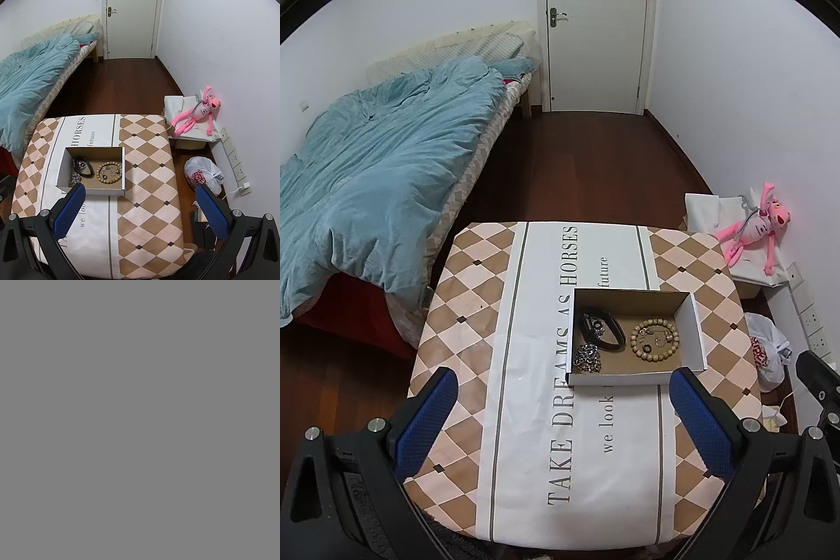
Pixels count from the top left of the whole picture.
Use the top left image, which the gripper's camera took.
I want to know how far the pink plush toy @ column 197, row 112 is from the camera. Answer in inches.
About 33.3 in
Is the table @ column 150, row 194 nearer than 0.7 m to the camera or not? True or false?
True
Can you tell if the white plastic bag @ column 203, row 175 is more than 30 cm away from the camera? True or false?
True
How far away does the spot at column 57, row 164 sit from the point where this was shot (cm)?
About 38.2 cm
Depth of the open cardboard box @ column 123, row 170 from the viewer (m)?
About 0.317 m
